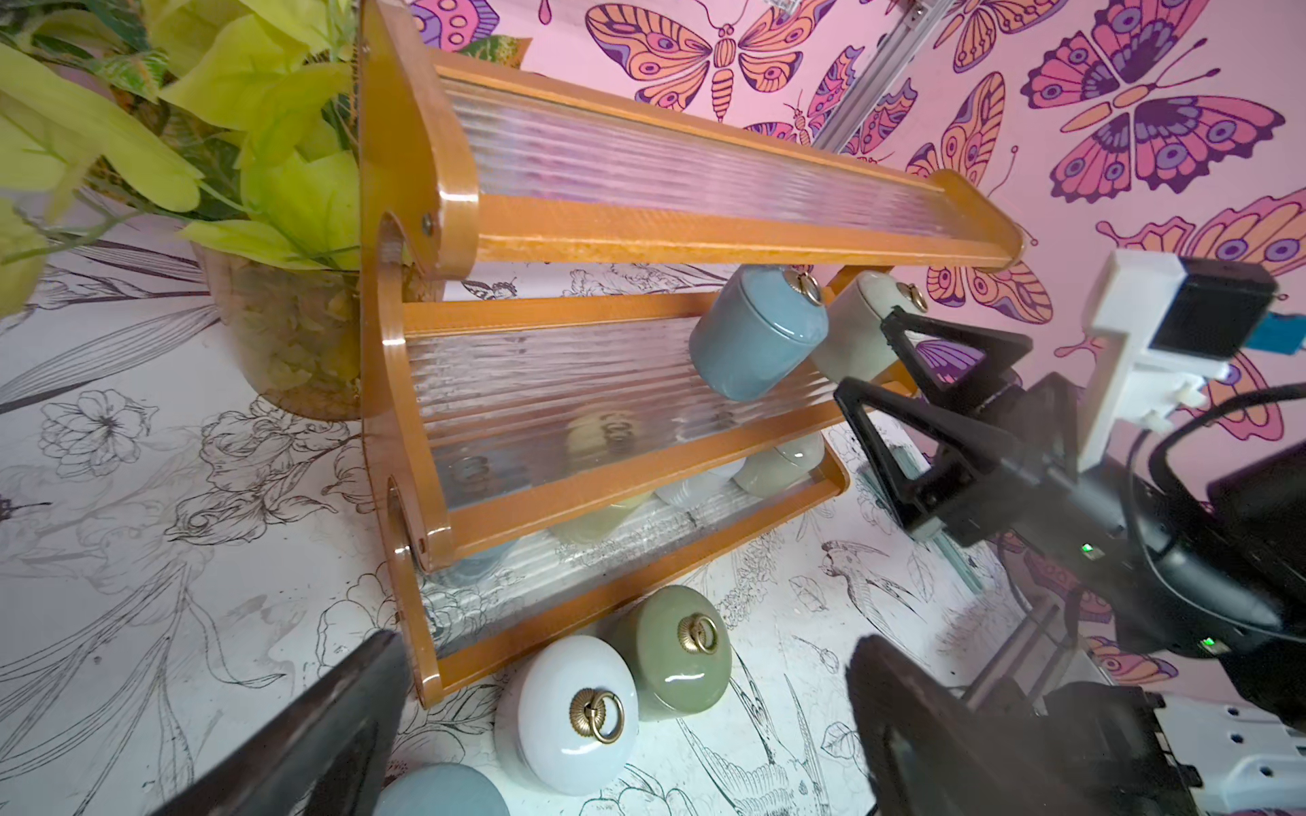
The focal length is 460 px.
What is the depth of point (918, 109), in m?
0.68
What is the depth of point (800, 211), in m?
0.24
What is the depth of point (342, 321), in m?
0.32
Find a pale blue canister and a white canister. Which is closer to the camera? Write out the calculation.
Pale blue canister: at (764, 324), depth: about 29.6 cm
White canister: at (854, 352), depth: about 40.0 cm
Comparison: 29.6 < 40.0
Closer to the camera: pale blue canister
